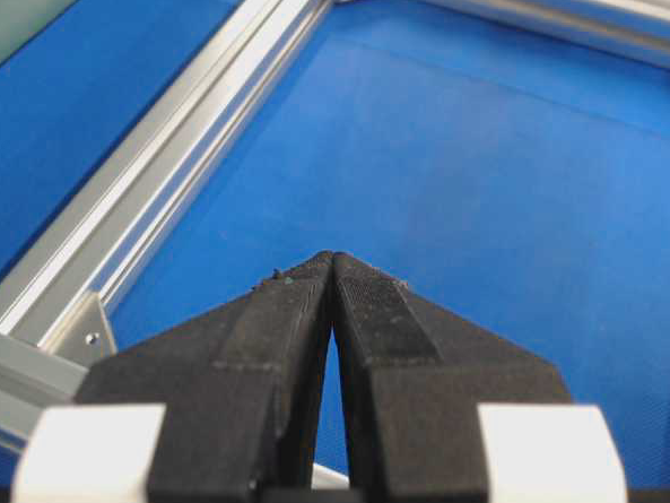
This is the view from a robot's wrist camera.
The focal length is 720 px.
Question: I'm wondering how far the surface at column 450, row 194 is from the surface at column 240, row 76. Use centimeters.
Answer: about 11 centimeters

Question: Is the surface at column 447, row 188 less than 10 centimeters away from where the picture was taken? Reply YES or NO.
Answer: NO

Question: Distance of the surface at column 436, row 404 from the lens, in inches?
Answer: about 3 inches

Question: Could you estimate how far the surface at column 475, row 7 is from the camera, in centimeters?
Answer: about 40 centimeters

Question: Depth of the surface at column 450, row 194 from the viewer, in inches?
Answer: about 13 inches

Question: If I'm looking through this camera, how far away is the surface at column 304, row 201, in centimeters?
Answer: about 31 centimeters

